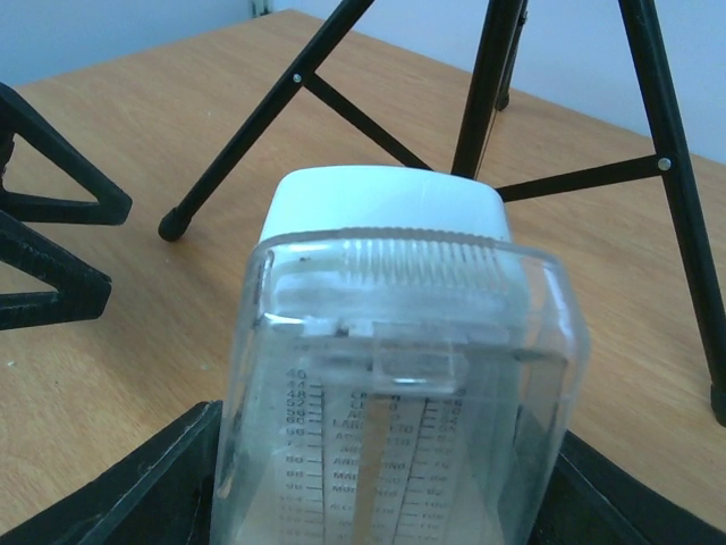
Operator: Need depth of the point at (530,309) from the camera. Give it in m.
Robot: 0.064 metres
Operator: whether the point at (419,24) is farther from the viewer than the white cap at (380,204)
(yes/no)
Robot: yes
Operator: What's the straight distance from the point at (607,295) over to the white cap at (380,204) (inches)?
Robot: 12.2 inches
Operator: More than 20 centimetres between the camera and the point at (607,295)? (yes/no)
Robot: yes
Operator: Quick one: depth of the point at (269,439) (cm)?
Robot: 7.2 centimetres
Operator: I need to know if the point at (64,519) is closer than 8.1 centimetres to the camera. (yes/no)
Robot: yes
